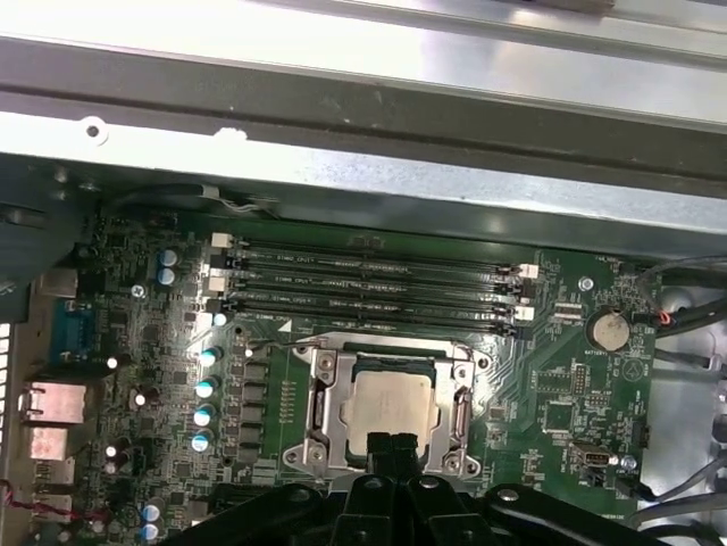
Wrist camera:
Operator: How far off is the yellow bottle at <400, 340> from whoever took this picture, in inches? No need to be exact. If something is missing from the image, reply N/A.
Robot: N/A
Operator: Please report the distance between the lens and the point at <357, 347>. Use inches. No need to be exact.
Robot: 9 inches
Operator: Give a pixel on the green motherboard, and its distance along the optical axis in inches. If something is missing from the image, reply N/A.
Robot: <568, 399>, 9 inches
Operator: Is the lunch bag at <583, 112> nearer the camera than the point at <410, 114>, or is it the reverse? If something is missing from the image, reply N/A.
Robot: N/A
